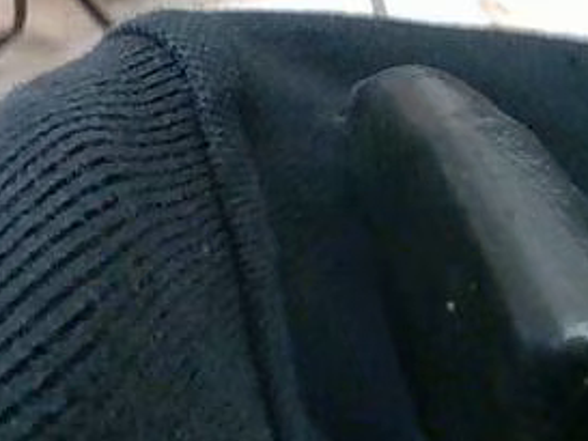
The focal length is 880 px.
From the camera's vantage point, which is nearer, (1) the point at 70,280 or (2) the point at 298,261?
(1) the point at 70,280

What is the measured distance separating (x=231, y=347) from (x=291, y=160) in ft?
0.08

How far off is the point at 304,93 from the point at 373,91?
0.035 ft

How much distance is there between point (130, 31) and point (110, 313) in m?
0.04

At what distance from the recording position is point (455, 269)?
7.1cm

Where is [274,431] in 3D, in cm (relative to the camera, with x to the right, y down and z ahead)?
(-0.2, 1.8, 7.5)

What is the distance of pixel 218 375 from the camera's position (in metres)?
0.07

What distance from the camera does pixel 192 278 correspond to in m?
0.07

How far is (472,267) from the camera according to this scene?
0.07 m

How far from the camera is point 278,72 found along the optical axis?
0.10 m

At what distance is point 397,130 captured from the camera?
0.09 metres

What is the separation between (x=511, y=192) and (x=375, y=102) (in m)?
0.03

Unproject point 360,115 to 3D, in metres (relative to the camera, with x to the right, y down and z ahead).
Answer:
(0.007, -0.012, 0.094)

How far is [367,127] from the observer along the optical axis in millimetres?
92

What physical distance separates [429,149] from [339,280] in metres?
0.02

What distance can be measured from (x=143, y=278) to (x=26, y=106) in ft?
0.07

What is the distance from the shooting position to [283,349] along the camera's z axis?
0.251ft

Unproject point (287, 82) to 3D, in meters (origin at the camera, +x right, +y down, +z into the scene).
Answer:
(-0.001, -0.016, 0.101)

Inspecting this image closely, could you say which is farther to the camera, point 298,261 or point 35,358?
point 298,261

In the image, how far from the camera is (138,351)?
6.8cm
